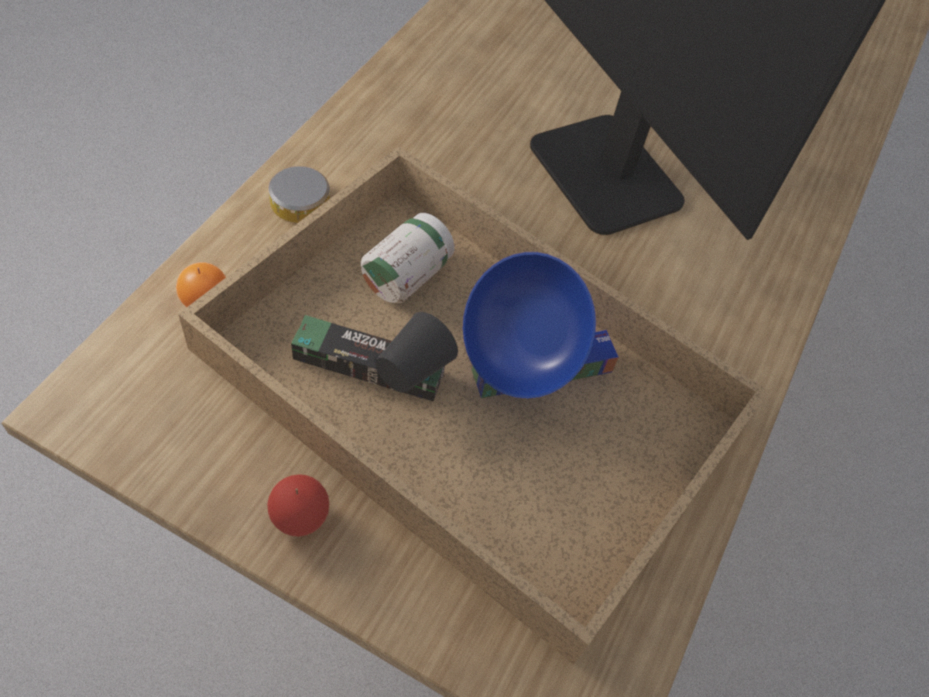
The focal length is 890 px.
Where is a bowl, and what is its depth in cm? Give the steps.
Position in the image: (529, 324)
Endpoints: (529, 252), (529, 397)
Apparent span = 397 − 252 = 145 px
Actual span ≈ 17.4 cm
Distance from the camera = focal length × actual span ÷ apparent span = 890 × 17.4 ÷ 145 = 106.8 cm
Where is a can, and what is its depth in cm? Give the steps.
Position in the image: (297, 193)
Endpoints: (272, 209), (320, 172)
Apparent span = √((320 − 272)² + (209 − 172)²) = 61 px
Actual span ≈ 8.8 cm
Distance from the camera = focal length × actual span ÷ apparent span = 890 × 8.8 ÷ 61 = 128.4 cm
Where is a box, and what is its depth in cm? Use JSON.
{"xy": [350, 354], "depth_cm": 109.2}
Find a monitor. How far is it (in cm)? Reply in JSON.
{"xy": [699, 101], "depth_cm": 111.3}
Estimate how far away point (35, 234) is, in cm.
207.5
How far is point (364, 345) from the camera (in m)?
1.102
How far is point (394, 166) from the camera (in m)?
1.250
